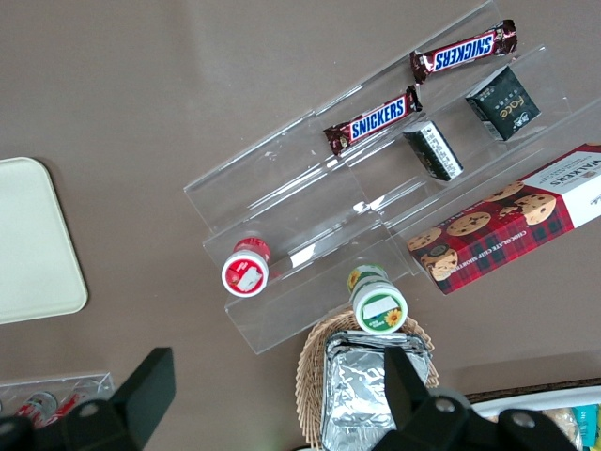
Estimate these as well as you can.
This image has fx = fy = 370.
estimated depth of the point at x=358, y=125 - 48.4 centimetres.
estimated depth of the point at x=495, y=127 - 46.1 centimetres.
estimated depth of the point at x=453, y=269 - 38.7 centimetres.
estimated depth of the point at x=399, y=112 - 48.3 centimetres.
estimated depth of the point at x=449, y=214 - 57.7 centimetres.
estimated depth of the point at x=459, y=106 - 55.3 centimetres.
